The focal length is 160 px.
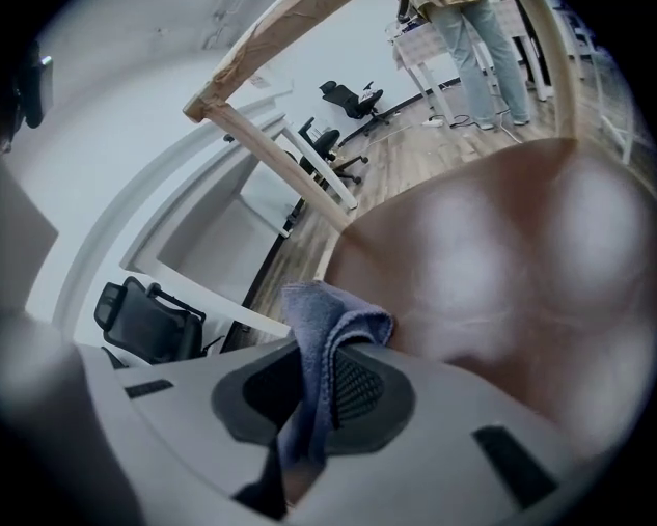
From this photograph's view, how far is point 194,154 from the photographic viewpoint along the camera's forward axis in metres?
1.04

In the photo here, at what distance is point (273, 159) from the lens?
0.15 m

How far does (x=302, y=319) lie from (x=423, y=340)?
79 millimetres

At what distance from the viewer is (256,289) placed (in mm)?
1412

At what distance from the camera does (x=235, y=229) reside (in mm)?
1322

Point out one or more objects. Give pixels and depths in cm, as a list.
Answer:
- blue cloth (331, 323): 8.9 cm

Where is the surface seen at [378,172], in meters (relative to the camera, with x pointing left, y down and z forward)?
(-0.401, -0.716, 1.128)

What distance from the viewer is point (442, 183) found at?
138mm

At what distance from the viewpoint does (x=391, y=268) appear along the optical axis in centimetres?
13.5

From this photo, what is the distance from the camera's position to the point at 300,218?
1.74 metres

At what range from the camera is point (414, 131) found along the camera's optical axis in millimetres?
1128

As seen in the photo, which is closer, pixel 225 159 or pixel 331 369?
pixel 331 369

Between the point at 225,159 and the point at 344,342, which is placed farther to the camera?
the point at 225,159

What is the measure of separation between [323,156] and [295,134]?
533 mm

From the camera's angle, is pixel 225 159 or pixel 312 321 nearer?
pixel 312 321

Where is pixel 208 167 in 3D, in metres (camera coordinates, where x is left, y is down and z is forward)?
(0.394, -0.319, 0.391)

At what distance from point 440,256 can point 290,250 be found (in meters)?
1.39

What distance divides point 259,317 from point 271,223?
49.98 inches
